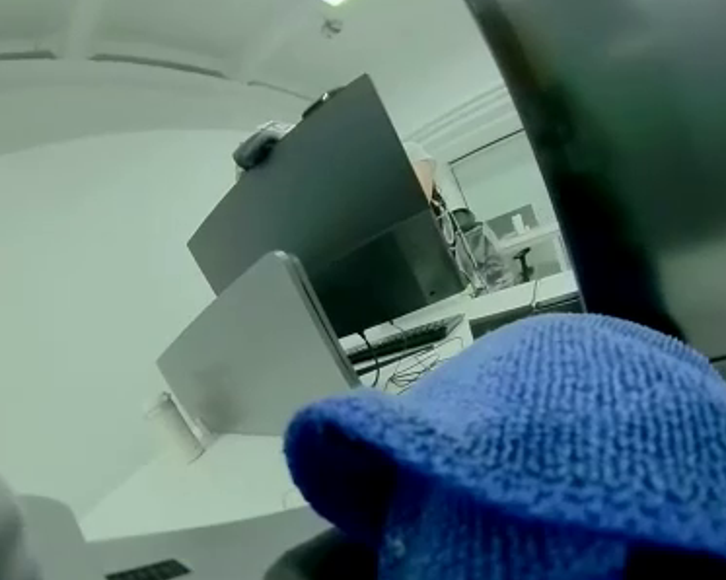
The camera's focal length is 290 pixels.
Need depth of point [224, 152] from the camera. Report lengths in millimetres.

2244 mm

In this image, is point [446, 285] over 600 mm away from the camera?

no

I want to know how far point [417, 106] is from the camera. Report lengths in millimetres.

2901 mm

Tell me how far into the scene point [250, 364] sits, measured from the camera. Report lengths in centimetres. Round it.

46 cm

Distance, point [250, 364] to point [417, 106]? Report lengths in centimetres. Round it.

325 cm

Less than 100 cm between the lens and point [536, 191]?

no

